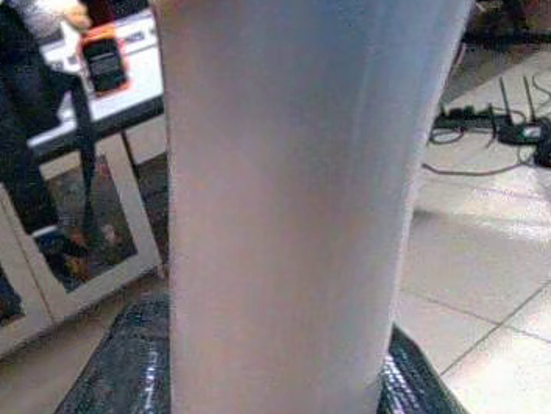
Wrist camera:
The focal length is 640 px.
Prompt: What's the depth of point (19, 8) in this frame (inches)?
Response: About 28.3 in.

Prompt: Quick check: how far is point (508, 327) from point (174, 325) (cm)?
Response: About 122.8 cm.

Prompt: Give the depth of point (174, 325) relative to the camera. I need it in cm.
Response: I'd estimate 6.0 cm.

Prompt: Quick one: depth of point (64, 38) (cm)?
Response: Approximately 78.1 cm.

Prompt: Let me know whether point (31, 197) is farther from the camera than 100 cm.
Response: No

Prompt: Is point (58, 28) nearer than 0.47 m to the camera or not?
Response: No

